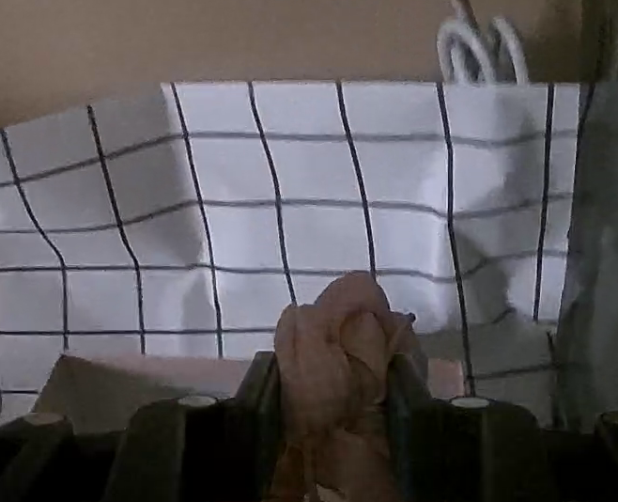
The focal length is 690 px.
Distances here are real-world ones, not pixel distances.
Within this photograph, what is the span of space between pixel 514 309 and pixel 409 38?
156 millimetres

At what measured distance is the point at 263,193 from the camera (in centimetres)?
36.8

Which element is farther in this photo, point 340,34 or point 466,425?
point 340,34

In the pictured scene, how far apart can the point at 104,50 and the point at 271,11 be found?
9.1 cm

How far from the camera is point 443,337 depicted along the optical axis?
0.377m

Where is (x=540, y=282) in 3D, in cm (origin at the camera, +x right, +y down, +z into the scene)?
(12.2, 1.7, 35.9)

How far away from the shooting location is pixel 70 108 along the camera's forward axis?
365 millimetres

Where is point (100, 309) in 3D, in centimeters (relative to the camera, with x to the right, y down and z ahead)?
(-12.4, 3.6, 40.9)

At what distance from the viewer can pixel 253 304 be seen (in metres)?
0.400

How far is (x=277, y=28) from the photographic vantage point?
33.2 cm

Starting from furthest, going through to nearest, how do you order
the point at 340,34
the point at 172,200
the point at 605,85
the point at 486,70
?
the point at 172,200
the point at 340,34
the point at 486,70
the point at 605,85

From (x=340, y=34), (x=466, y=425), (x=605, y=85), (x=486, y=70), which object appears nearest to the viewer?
(x=466, y=425)

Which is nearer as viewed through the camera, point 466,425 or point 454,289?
point 466,425

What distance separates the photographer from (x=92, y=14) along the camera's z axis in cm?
33.4

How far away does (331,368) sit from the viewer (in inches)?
5.15

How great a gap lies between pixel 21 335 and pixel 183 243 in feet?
0.385

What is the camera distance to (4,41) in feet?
1.130

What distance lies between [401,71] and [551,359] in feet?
0.579

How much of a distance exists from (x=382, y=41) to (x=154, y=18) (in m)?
0.114

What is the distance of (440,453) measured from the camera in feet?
0.319

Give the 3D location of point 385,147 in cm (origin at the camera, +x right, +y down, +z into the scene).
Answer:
(3.6, -4.8, 32.6)

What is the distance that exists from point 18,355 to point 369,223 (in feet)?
0.739

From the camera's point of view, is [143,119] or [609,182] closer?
[609,182]
